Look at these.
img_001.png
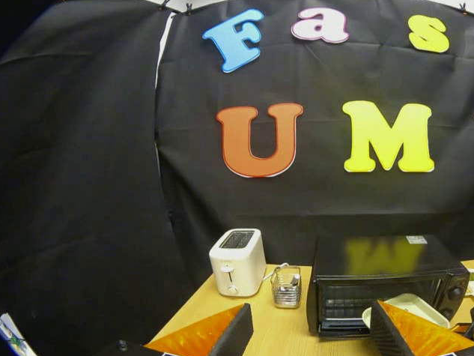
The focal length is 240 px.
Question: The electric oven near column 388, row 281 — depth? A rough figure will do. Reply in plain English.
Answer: It's 319 millimetres away.

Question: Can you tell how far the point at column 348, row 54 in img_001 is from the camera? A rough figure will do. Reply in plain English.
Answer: Estimated at 714 millimetres.

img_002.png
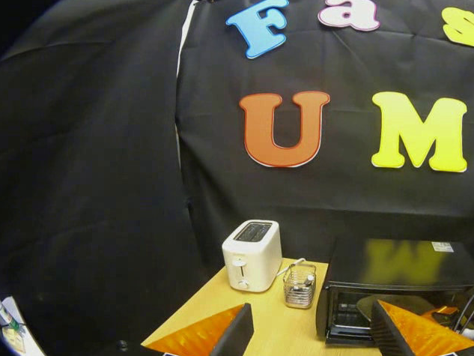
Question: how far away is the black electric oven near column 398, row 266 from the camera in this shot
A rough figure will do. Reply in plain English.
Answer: The camera is 336 millimetres from the black electric oven near column 398, row 266.

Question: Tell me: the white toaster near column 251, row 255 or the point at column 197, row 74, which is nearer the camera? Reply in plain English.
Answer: It looks like the white toaster near column 251, row 255 is nearer.

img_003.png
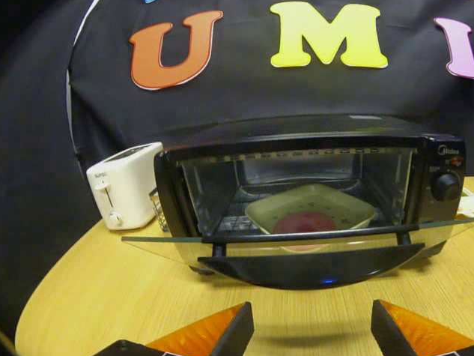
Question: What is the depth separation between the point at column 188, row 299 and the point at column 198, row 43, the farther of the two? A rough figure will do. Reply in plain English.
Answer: The gap is 353 millimetres.

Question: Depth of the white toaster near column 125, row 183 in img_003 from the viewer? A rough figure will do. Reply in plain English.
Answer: Roughly 452 millimetres from the viewpoint.

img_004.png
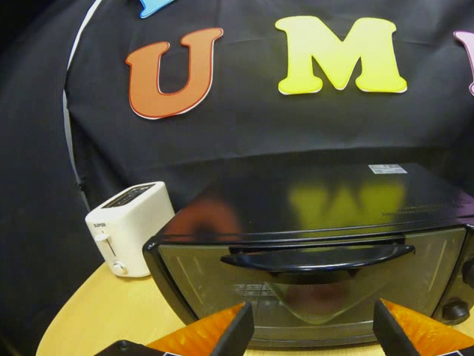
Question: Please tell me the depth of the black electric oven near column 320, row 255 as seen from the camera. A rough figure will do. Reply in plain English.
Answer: Approximately 142 millimetres.

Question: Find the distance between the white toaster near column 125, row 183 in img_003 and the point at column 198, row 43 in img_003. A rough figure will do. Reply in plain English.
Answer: roughly 489 millimetres

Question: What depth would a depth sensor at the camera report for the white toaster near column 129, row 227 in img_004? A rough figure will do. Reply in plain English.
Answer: 417 millimetres from the camera.

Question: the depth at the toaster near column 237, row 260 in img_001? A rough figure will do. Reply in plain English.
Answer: That's 588 millimetres.

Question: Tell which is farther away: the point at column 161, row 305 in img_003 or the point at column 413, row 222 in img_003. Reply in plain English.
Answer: The point at column 161, row 305 in img_003 is the farther one.

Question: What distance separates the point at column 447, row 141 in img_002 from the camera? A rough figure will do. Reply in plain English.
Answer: Roughly 539 millimetres from the viewpoint.

